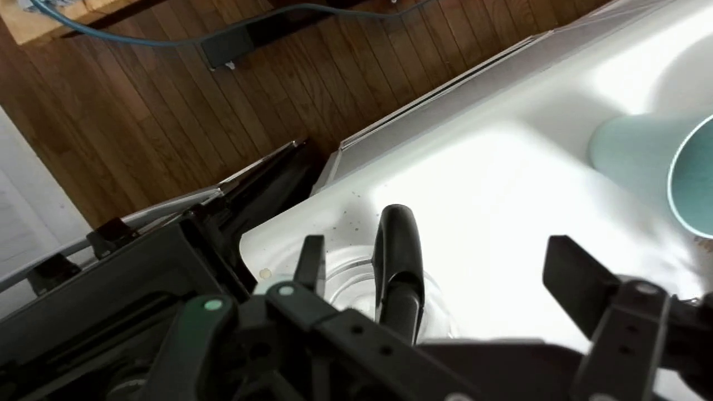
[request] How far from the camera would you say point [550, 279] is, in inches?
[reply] 6 in
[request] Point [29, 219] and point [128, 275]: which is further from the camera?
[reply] point [29, 219]
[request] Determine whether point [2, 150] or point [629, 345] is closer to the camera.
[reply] point [629, 345]
